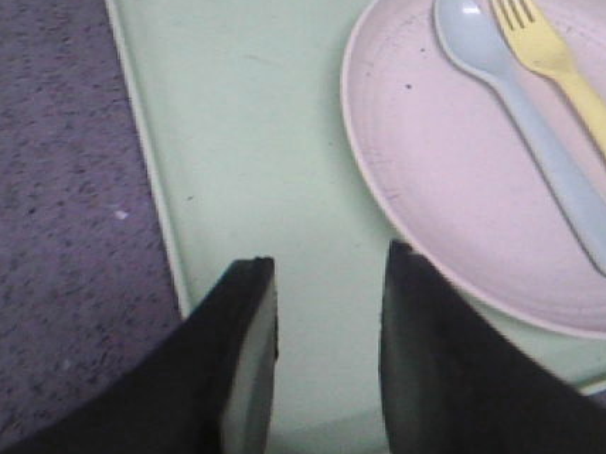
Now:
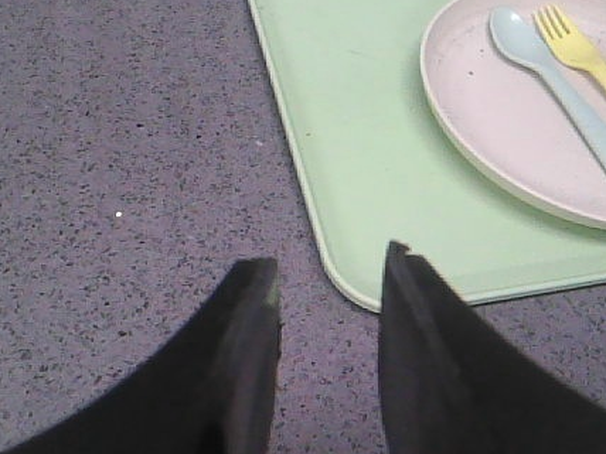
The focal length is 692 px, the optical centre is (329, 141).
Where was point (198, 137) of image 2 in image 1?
[32, 213]
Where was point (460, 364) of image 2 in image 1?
on the gripper
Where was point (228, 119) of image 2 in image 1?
[76, 178]
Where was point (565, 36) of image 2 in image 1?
[528, 25]
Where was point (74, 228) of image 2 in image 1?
out of view
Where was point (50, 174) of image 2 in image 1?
out of view
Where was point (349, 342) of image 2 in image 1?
out of view
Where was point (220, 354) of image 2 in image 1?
on the gripper
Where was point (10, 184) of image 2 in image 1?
out of view
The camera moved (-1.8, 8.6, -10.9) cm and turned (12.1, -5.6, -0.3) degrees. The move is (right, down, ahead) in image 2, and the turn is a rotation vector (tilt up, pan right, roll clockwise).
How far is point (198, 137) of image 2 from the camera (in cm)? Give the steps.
Match in image 1: (32, 213)
Lens distortion: small
Corrected for the turn = (32, 213) rotated by (-12.1, 5.6, 0.3) degrees = (97, 359)
Shift in y = 359 - 137 = 222 px
Pixels from centre = 359 - 141 = 218 px
Depth = (focal length · move down - pixels from centre · move ahead) / shift = (692 · 8.6 - 218 · (-10.9)) / 222 = (5951.2 - (-2376.2)) / 222 = 8327.4 / 222 = 37.5 cm
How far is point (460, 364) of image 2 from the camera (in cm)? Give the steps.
Match in image 1: it moves with the camera, so can't triangulate
Depth ≈ 8.1 cm
